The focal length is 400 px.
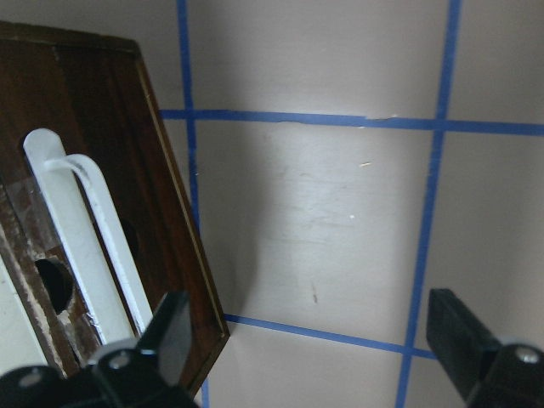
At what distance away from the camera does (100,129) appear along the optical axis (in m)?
0.321

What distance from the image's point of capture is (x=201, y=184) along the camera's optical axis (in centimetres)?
41.8

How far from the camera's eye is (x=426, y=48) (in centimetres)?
32.8

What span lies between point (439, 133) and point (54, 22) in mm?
391

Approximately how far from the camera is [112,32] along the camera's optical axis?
39.0 cm

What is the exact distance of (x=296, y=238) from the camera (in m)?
0.411

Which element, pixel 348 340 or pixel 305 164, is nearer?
pixel 305 164

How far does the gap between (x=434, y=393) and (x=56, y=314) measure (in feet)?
1.250

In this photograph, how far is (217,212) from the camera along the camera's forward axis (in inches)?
16.68

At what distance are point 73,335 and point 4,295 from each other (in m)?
0.051

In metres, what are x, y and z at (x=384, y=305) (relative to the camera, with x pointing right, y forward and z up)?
(0.109, 0.411, -0.106)

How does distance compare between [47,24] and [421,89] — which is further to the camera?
[47,24]

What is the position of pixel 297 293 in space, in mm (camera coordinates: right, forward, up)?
(21, 432, -99)

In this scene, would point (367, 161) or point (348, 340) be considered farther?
point (348, 340)

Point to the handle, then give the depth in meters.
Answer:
(81,246), 0.273 meters

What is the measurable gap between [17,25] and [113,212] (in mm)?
139

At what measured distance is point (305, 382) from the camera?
46.7cm

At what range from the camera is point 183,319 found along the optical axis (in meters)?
0.134
